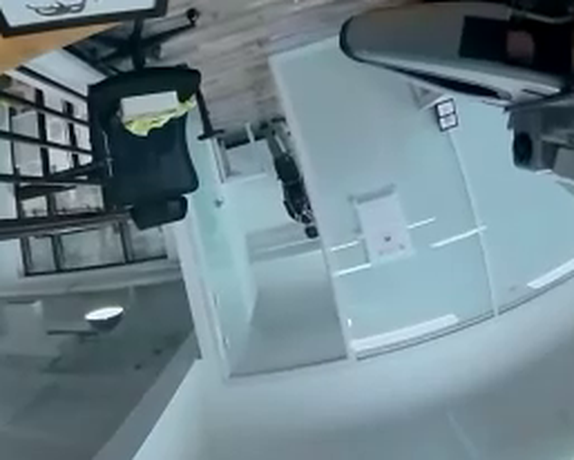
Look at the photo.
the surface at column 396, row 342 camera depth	2.75m
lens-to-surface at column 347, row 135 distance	2.53m
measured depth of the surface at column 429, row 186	2.57m
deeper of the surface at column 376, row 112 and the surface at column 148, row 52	the surface at column 376, row 112
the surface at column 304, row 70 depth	2.48m
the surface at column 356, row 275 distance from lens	2.67m
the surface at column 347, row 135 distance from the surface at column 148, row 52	1.56m
